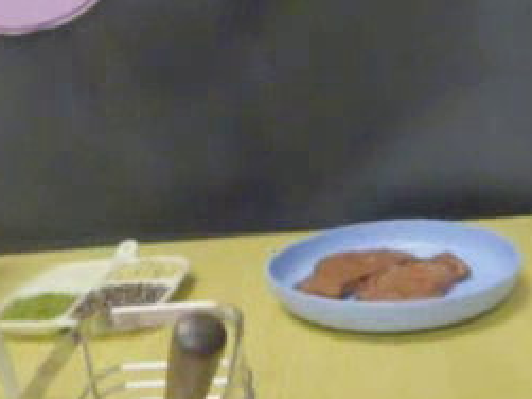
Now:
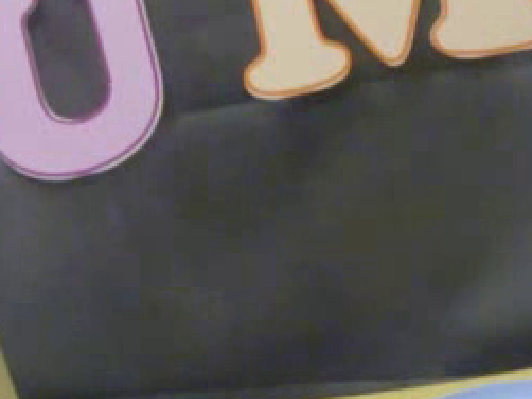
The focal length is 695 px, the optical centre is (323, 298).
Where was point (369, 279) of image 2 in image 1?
[287, 137]
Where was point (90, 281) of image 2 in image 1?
[32, 130]
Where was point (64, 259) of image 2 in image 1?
[11, 110]
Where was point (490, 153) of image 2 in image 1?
[410, 31]
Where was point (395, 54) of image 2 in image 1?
out of view
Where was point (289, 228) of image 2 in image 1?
[218, 86]
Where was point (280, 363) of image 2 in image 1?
[199, 212]
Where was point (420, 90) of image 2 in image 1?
out of view
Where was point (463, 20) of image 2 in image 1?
out of view
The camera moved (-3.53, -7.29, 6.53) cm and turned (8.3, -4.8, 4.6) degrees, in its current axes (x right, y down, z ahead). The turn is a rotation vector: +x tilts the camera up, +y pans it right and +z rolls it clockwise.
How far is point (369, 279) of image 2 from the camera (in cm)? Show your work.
Same point in image 1: (287, 137)
Lens distortion: too large to triangulate
Estimated depth: about 73.3 cm
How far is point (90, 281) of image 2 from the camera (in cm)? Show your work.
Same point in image 1: (32, 130)
Lens distortion: too large to triangulate
Estimated depth: about 78.4 cm
